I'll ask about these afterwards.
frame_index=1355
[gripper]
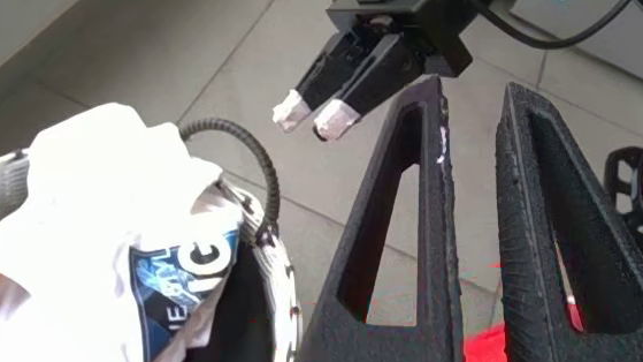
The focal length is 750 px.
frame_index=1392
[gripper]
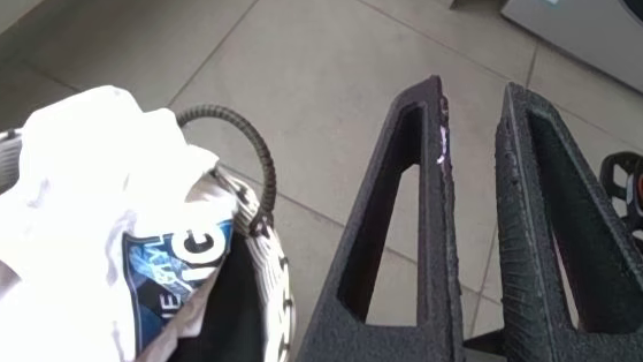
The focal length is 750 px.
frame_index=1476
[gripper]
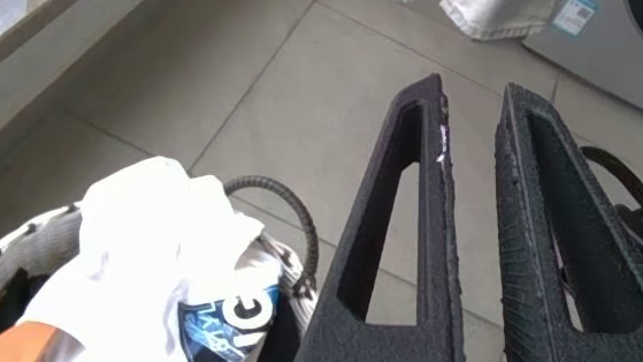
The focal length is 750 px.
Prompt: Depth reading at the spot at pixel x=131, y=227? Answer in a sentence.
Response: That's 75 centimeters.

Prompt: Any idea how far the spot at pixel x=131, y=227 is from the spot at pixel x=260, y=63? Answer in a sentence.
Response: It comes to 77 centimeters.

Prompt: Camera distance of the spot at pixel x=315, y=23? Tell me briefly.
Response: Somewhere near 158 centimeters.

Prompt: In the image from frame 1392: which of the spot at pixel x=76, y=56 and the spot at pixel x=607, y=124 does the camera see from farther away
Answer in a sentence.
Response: The spot at pixel x=607, y=124 is farther.

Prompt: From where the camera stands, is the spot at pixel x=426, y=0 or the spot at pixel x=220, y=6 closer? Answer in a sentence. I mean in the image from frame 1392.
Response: I'd say the spot at pixel x=220, y=6.

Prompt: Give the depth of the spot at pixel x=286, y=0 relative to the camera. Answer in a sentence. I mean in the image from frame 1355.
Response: It's about 153 centimeters away.

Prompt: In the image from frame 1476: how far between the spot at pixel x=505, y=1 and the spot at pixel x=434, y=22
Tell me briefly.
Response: ~76 centimeters

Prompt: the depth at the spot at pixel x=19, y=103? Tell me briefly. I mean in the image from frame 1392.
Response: Somewhere near 116 centimeters.

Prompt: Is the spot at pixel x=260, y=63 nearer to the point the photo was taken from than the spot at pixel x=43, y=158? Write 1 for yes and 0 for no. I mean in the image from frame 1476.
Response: 0

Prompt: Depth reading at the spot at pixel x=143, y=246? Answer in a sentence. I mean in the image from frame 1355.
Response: That's 71 centimeters.

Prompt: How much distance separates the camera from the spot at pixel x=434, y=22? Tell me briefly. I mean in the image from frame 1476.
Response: Approximately 171 centimeters.

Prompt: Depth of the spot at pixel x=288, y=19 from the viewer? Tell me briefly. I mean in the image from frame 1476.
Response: Maybe 157 centimeters.

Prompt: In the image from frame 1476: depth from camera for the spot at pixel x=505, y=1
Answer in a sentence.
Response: That's 97 centimeters.

